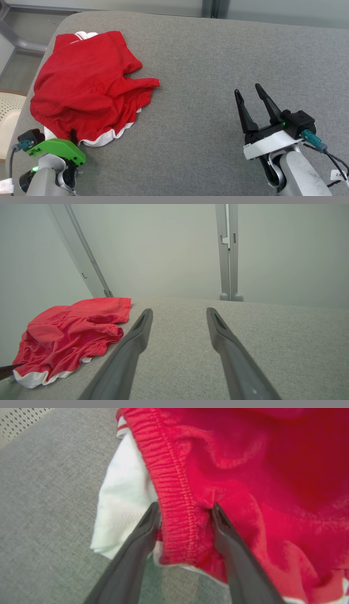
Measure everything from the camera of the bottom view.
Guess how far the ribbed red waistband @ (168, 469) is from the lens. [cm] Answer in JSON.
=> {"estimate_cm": 9.0}
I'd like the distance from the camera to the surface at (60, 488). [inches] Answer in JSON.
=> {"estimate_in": 4.3}
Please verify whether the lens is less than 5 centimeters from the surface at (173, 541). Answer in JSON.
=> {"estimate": false}
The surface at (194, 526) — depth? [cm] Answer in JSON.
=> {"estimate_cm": 9.2}
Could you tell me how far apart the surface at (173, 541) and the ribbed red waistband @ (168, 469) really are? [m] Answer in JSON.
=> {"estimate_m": 0.043}
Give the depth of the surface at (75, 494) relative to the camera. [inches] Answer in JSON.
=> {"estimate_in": 4.3}
